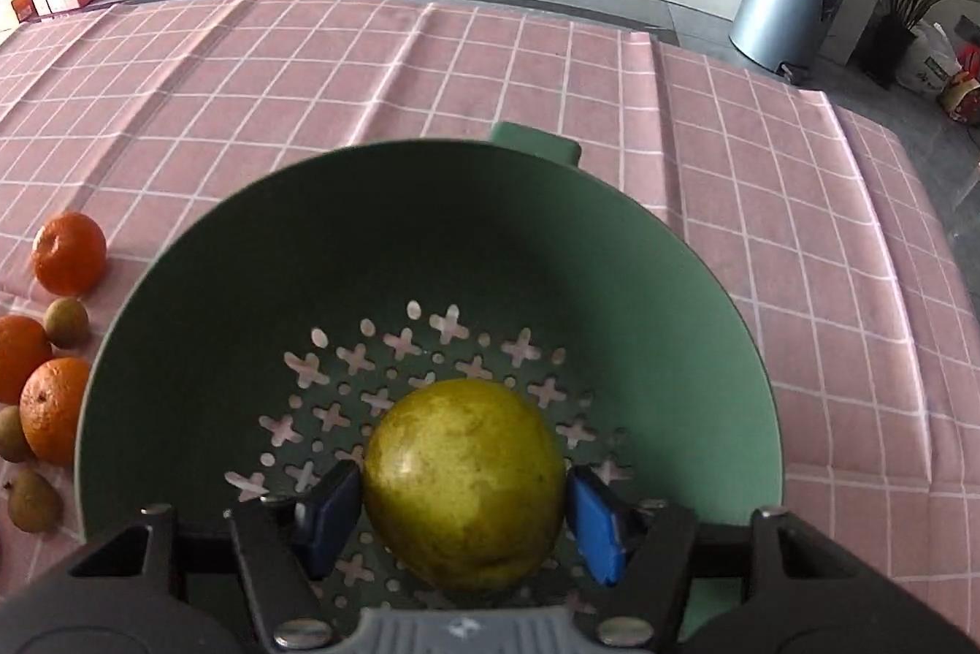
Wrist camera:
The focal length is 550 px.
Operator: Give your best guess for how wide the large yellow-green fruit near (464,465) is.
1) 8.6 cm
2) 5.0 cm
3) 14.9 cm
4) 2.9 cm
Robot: 2
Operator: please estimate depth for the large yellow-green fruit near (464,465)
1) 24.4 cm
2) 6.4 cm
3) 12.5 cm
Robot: 3
